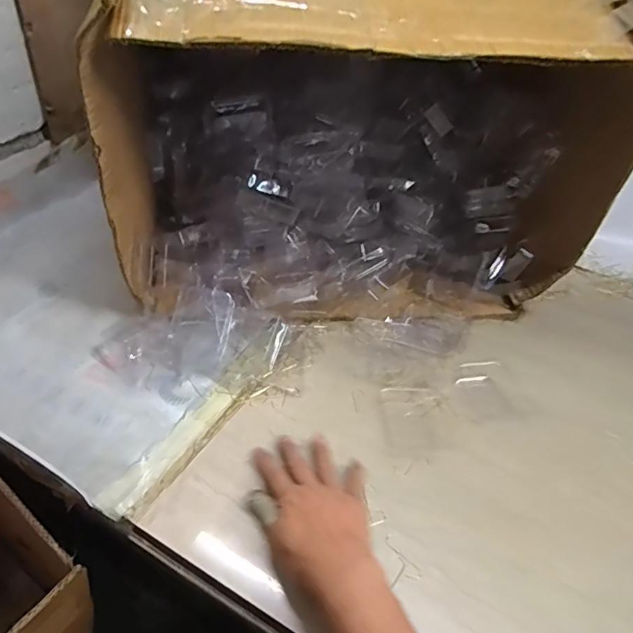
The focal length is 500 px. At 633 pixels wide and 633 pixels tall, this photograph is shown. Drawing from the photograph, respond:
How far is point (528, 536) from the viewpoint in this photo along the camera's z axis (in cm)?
48.4

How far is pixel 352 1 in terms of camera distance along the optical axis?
531 mm

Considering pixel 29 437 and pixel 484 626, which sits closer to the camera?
pixel 484 626

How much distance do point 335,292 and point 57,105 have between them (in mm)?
522

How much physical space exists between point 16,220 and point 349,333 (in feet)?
1.828

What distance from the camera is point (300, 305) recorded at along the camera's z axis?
67.7cm

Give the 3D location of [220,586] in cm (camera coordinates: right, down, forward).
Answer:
(-8.3, 23.4, 41.4)

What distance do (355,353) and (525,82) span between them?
0.423 meters

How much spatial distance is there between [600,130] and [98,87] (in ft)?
1.796

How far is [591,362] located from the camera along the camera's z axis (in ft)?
2.297

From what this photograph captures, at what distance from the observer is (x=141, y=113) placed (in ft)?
2.100

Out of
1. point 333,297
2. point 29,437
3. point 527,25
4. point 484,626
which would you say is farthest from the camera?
point 333,297

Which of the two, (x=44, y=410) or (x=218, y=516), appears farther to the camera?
(x=44, y=410)

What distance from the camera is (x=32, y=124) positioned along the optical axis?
751 millimetres

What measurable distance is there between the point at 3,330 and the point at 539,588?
0.641 m

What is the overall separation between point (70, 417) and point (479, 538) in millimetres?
427

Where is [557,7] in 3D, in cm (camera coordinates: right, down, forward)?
(24.8, -32.1, 57.2)

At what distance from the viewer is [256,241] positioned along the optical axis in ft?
2.077

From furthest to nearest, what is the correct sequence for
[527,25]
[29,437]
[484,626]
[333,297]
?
[333,297], [527,25], [29,437], [484,626]

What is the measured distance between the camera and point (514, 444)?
569 millimetres

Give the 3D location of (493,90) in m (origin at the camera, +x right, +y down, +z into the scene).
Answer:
(0.236, -0.302, 0.724)

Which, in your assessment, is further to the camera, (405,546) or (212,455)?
(212,455)

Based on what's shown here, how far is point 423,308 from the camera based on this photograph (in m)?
0.718
